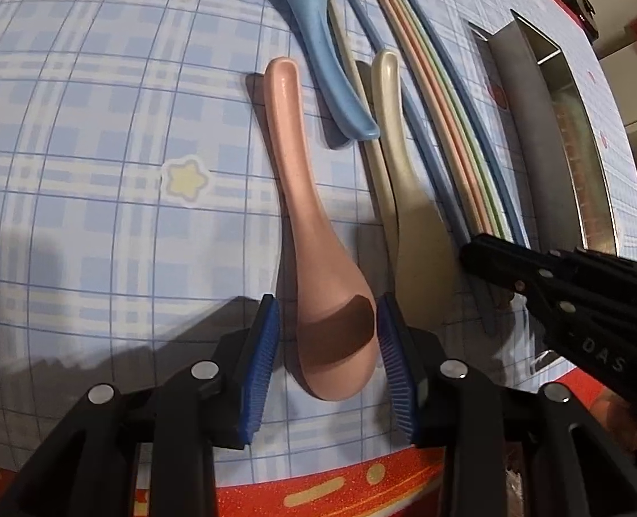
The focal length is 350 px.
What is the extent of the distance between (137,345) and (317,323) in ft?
0.222

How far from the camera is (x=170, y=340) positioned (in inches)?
4.68

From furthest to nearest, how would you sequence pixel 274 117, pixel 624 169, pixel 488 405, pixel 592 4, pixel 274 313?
pixel 592 4, pixel 624 169, pixel 274 117, pixel 274 313, pixel 488 405

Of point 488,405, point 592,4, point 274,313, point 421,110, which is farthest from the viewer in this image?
point 592,4

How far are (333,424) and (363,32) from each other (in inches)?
8.37

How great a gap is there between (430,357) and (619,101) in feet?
6.724

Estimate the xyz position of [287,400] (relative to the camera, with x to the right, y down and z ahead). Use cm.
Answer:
(-1.3, 5.8, 13.5)

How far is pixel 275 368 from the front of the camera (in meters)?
0.135

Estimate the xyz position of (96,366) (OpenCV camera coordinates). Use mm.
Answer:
(-81, 42, 105)

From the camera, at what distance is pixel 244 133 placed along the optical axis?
140 millimetres

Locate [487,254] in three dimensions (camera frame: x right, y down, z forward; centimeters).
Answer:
(8.6, 0.0, 16.5)

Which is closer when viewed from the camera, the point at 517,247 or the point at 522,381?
the point at 517,247

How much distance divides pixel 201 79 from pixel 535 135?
233 mm

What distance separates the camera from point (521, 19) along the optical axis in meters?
0.209

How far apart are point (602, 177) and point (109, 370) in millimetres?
368

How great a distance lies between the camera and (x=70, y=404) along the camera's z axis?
9.8cm

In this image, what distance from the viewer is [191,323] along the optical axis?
12.3 cm

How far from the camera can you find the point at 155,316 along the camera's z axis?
0.118m

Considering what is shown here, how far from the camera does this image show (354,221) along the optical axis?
158mm

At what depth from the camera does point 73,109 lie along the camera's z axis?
0.108 meters

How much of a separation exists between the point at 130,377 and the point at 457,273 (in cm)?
16.6

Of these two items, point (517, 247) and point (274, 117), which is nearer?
point (274, 117)

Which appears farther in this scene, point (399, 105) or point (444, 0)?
point (444, 0)
